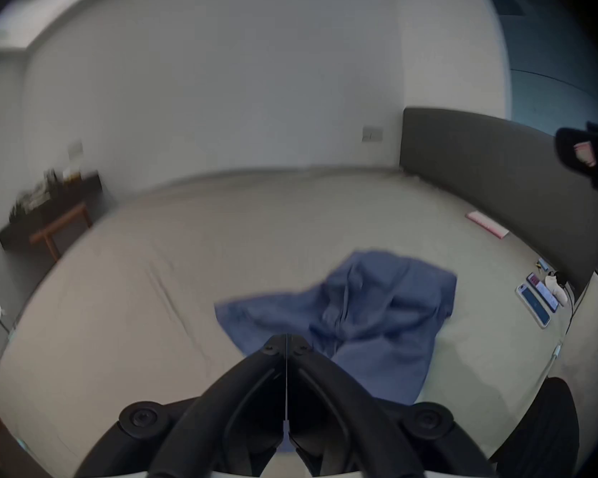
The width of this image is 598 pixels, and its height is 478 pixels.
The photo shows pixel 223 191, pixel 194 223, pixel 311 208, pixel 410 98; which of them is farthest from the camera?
pixel 410 98

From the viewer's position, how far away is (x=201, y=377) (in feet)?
0.698

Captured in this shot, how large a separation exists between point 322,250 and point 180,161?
1.156 m

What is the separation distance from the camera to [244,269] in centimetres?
40.4

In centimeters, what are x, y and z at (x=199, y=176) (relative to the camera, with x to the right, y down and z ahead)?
(-54.2, -35.2, 100.2)

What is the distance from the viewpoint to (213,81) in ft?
2.925

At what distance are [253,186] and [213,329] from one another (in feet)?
2.184

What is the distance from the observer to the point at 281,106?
1.081m

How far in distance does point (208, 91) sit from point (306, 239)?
1.113 m

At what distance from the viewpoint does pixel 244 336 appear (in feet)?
0.901

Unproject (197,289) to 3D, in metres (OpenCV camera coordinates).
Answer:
(-0.194, 0.096, 0.352)

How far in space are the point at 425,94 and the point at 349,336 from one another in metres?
1.581

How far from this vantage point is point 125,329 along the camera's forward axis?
0.250 meters

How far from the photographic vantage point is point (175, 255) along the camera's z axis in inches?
17.02

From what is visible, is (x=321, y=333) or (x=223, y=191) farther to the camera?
(x=223, y=191)

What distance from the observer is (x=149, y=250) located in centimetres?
44.3

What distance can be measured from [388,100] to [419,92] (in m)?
0.253

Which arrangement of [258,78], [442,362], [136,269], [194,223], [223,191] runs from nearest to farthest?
[442,362], [136,269], [194,223], [223,191], [258,78]

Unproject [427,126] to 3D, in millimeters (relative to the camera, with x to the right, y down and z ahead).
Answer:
(851, -741, 1036)

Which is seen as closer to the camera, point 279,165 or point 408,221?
point 408,221

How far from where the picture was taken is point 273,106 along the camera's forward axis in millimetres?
1070

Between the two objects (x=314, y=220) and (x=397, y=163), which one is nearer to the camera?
(x=314, y=220)

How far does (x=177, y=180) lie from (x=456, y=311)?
128.2 centimetres
